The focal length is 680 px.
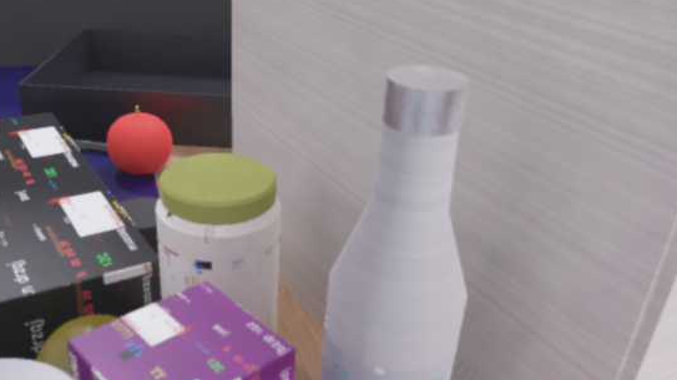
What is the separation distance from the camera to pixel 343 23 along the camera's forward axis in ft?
1.275

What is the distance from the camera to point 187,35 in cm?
92.2

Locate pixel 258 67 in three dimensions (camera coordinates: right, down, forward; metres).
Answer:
(-0.058, -0.087, 0.490)

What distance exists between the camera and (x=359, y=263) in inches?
10.81

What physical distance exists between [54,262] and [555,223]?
0.313m

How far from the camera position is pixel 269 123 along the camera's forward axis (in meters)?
0.492

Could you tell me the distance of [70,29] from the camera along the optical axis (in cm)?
94.3

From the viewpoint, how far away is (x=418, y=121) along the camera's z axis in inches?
9.69

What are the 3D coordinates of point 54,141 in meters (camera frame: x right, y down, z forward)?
(-0.254, -0.044, 0.597)

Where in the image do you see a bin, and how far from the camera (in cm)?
(142, 71), 94.2 cm

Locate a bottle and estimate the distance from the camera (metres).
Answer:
(393, 319), 0.269 metres

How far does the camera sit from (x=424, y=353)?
0.278 m

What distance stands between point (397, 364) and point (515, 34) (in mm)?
144

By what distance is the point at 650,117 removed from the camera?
0.242m
